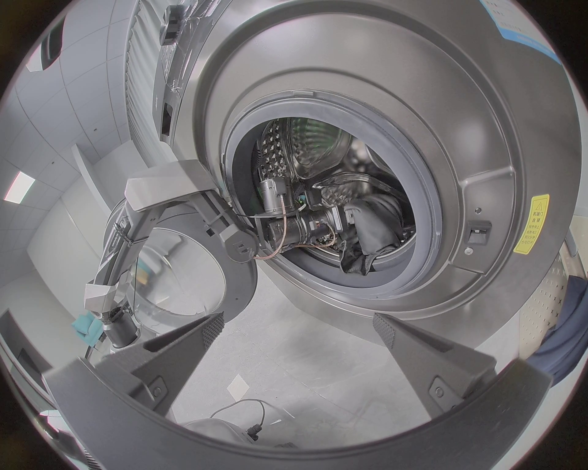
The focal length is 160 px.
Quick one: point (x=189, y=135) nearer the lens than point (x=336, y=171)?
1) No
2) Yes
2
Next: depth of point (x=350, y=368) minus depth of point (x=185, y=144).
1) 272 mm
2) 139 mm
2
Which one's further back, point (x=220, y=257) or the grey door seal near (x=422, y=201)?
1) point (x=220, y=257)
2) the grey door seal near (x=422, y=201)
1
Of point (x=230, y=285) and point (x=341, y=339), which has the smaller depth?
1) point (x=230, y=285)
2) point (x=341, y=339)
1
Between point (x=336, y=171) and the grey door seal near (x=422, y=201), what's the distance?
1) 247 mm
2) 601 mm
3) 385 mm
3
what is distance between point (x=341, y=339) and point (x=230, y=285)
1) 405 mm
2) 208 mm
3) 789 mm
1
